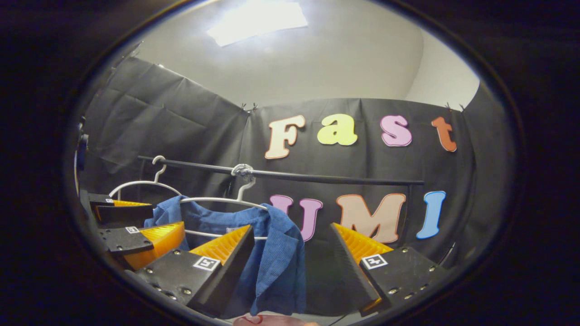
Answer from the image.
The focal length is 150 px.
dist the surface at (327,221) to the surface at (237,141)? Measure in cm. 85.6 cm
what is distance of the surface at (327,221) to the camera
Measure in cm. 64.1 cm
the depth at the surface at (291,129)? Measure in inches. 35.0 in
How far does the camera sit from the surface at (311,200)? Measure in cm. 70.4 cm
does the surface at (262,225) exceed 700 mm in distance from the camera no
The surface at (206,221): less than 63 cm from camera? yes
